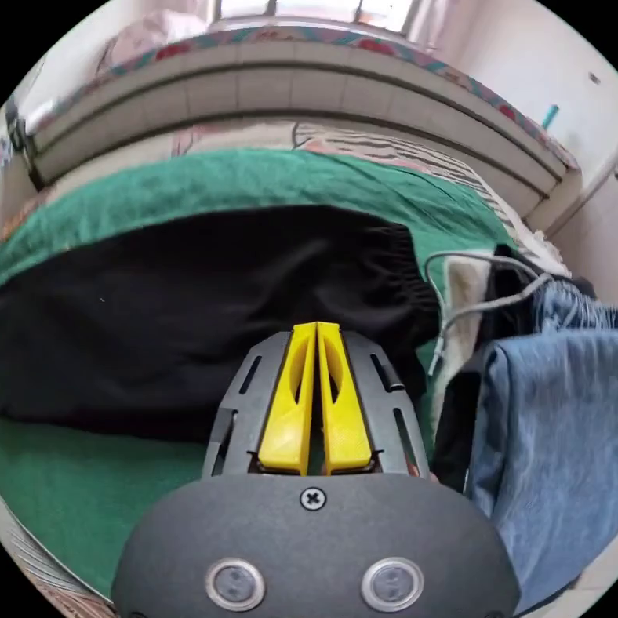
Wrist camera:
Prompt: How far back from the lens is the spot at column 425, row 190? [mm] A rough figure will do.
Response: 390

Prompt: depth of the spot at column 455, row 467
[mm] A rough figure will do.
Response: 143

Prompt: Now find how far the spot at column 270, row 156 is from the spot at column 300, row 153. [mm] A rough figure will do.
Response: 64

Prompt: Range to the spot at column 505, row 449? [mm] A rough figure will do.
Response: 101

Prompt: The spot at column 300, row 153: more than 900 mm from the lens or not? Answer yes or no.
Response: no

